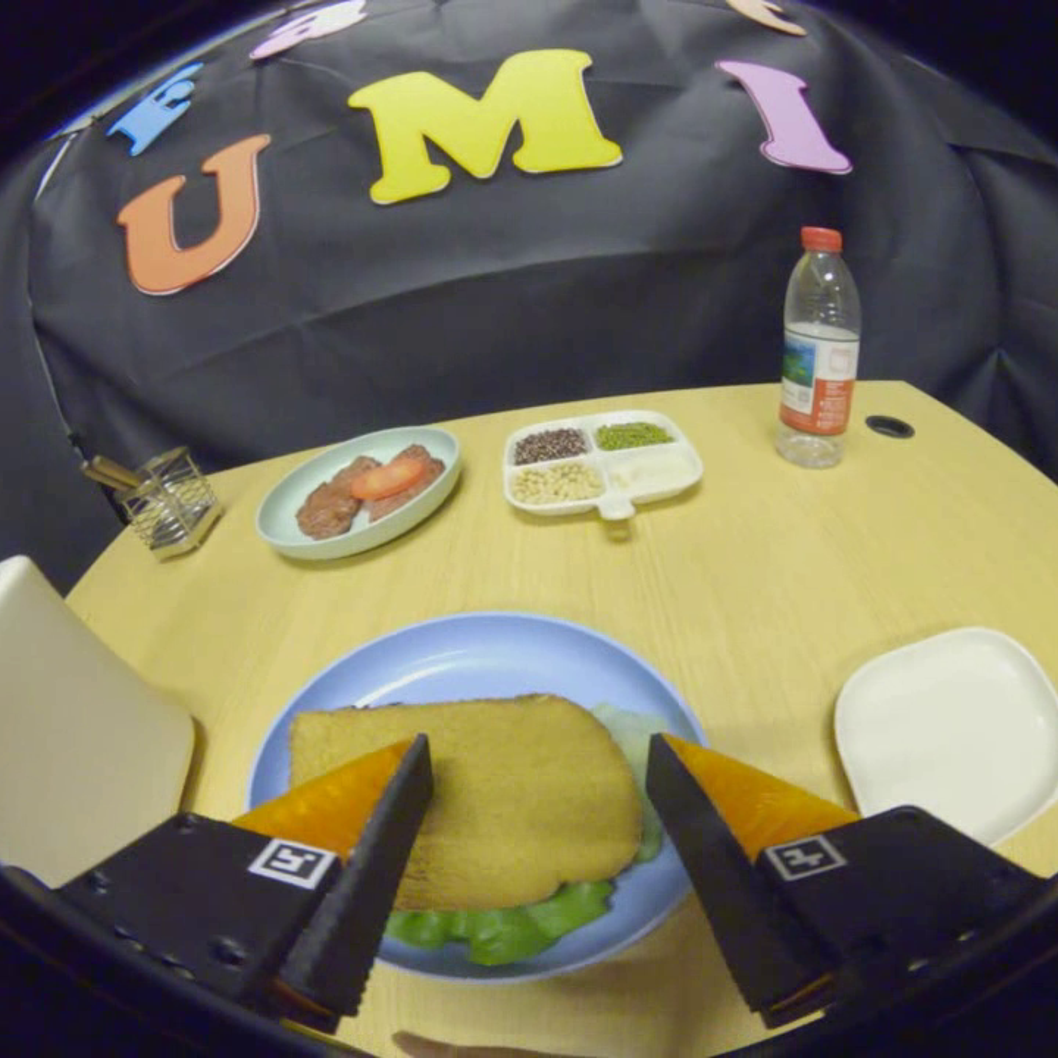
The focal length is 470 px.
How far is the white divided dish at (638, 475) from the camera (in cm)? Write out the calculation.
True size: about 16.6 cm
Edge pixels: (504, 481), (696, 454)
Apparent size = sqrt((696 - 504)^2 + (481 - 454)^2) = 194 px
Depth = focal length * true size / apparent size = 470 * 16.6 / 194 = 40.2 cm
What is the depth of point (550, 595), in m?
0.294
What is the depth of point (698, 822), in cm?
9.1
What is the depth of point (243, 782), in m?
0.185
